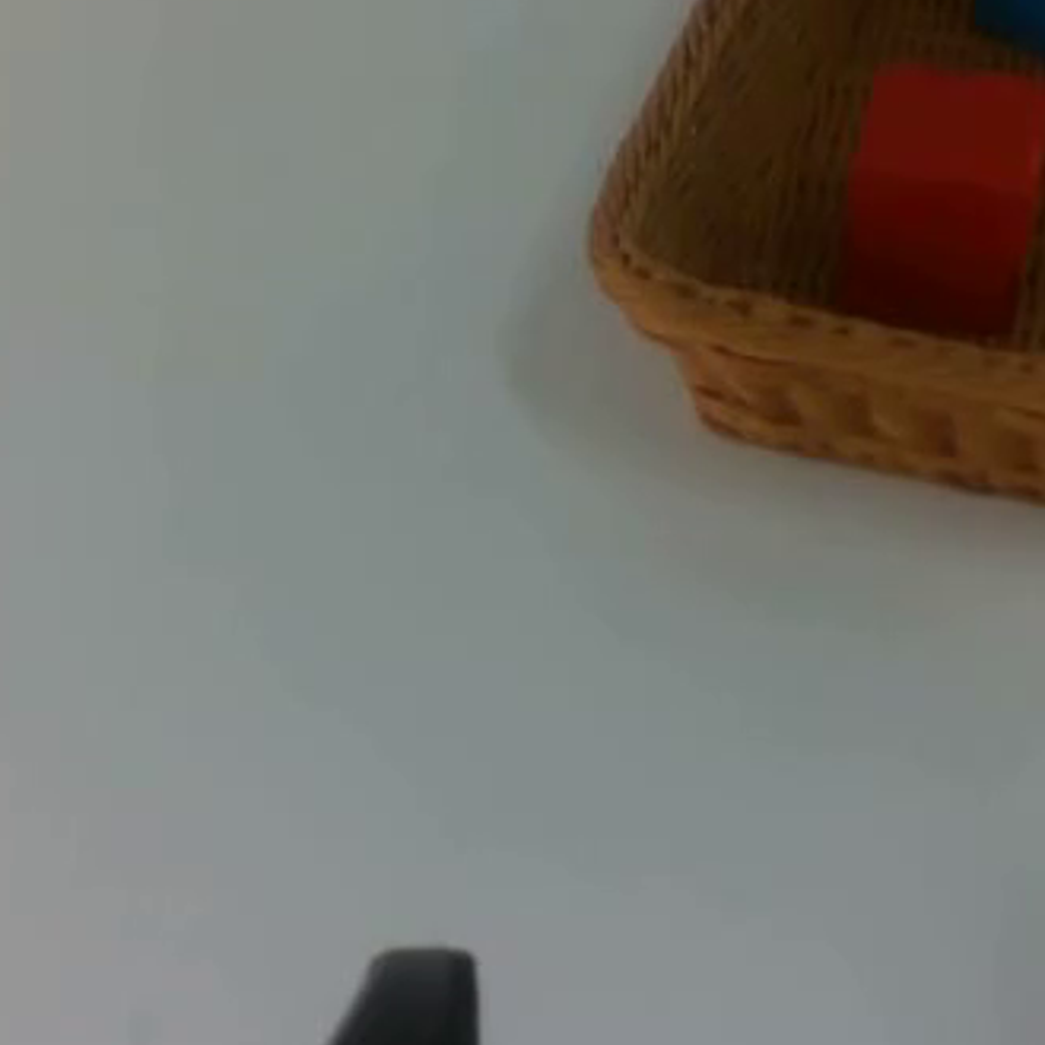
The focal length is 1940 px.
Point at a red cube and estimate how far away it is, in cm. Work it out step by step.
Position in the image: (951, 144)
Opposite edges: (849, 181), (1037, 214)
Apparent size = sqrt((1037 - 849)^2 + (214 - 181)^2) = 191 px
Real size: about 4.9 cm
Distance from the camera = focal length * real size / apparent size = 1940 * 4.9 / 191 = 49.8 cm
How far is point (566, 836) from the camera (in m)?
0.461
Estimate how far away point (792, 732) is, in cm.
47.6
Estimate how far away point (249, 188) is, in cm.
61.9
